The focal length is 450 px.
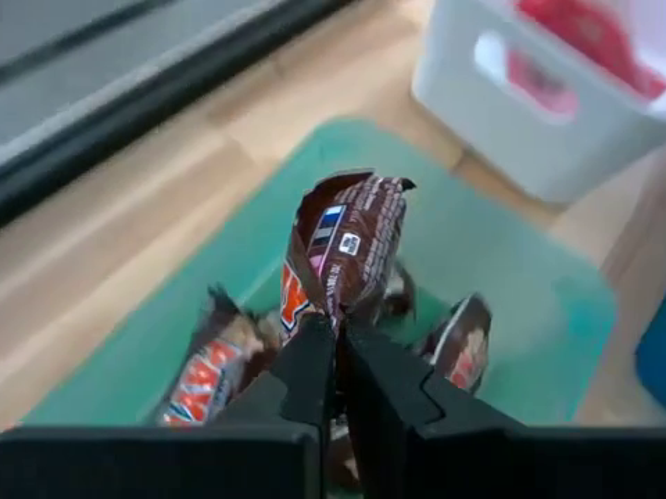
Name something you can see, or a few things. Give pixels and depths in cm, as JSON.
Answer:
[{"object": "dark brown bar", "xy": [343, 243], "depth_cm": 11.6}]

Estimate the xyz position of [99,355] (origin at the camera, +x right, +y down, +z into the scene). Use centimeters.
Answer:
(-10.1, 4.6, 18.4)

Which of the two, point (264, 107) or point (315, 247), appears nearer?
point (315, 247)

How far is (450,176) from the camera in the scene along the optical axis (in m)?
0.268

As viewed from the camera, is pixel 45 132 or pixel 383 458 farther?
pixel 45 132

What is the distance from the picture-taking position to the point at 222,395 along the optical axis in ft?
0.446

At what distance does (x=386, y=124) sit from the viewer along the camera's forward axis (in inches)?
10.93

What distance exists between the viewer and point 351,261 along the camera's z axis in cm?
11.3

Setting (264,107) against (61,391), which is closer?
(61,391)

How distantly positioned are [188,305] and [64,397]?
62 mm

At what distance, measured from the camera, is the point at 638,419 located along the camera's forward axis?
0.722 ft

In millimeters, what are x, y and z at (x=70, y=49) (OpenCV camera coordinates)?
(-156, -119, 253)

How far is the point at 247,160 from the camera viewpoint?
246mm

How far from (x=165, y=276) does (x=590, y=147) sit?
8.27 inches

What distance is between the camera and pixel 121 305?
0.196 m

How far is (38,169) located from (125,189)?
4.0cm

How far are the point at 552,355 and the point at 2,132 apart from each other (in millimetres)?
303

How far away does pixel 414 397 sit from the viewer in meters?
0.067
